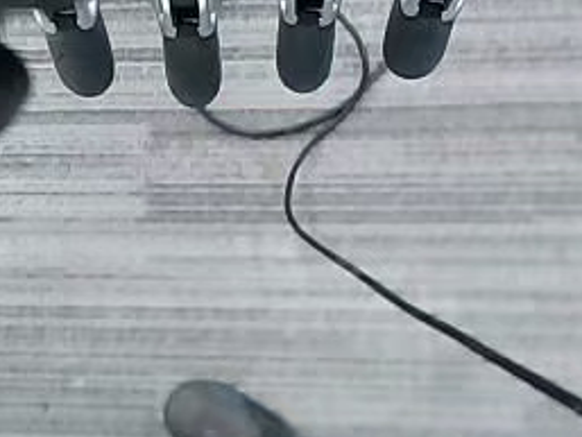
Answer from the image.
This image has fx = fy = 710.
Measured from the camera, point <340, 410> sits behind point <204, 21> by 41.2 cm.
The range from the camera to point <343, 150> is 58.1 cm.
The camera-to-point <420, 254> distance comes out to 58.6 cm.
